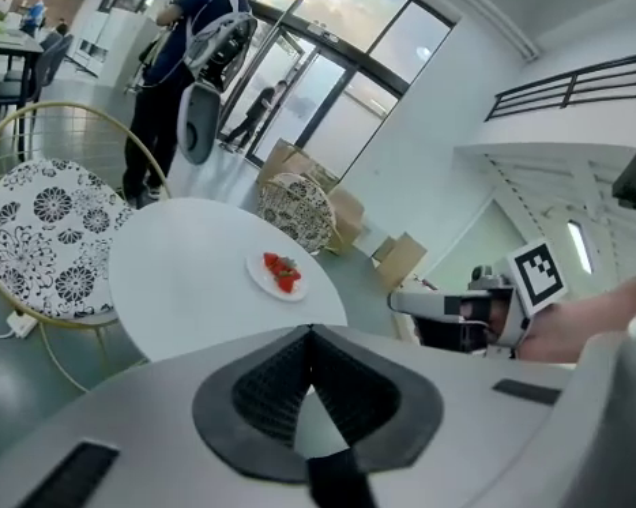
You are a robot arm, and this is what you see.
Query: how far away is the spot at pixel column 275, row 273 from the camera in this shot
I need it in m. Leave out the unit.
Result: 0.431
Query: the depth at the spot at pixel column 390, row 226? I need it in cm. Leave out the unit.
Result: 357.3
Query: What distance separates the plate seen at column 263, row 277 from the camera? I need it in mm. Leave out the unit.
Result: 417
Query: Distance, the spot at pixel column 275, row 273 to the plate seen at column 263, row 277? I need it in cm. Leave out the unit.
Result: 2.8
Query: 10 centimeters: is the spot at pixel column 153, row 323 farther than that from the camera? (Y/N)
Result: Y
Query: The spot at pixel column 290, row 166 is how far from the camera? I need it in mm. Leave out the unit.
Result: 2571
